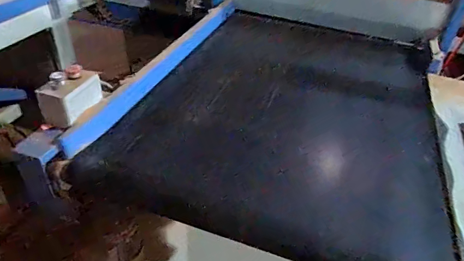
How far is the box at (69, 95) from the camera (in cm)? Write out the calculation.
Edges: (40, 110), (101, 88)
True span ≈ 15.2 cm
Span in the image = √((101 - 40)² + (110 - 88)²) = 65 px
Focal length ≈ 360 px
Depth = focal length × true span / span in the image = 360 × 15.2 / 65 = 84.2 cm
